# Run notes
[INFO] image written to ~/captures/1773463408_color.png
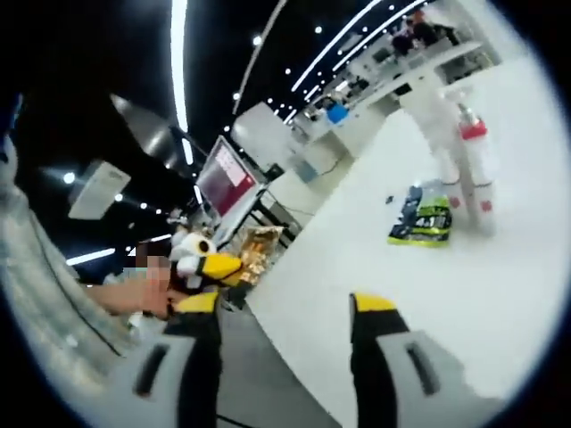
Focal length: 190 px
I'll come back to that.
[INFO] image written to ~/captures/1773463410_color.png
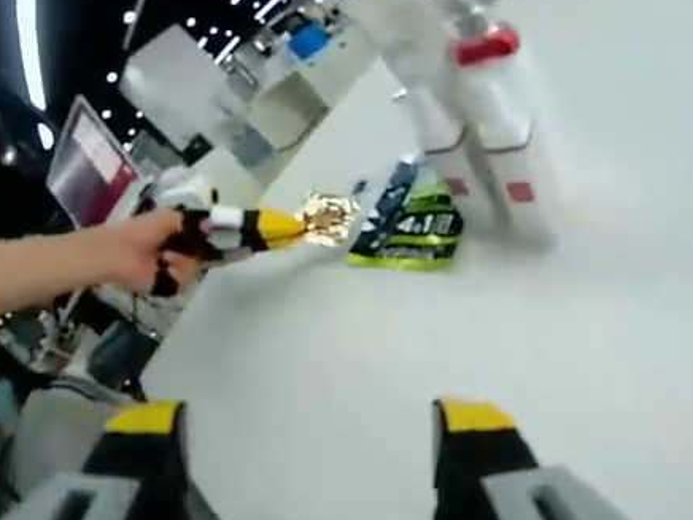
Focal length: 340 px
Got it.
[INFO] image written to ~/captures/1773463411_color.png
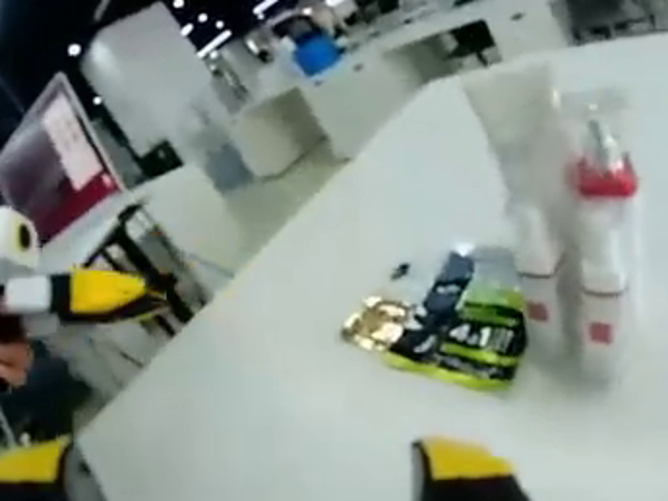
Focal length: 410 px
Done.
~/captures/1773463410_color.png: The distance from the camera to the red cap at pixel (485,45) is 0.4 ft.
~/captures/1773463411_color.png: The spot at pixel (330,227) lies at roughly 2.0 ft from the camera.
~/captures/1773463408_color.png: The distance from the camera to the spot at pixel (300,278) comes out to 1.3 ft.
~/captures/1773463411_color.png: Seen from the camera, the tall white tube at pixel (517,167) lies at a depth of 0.7 ft.
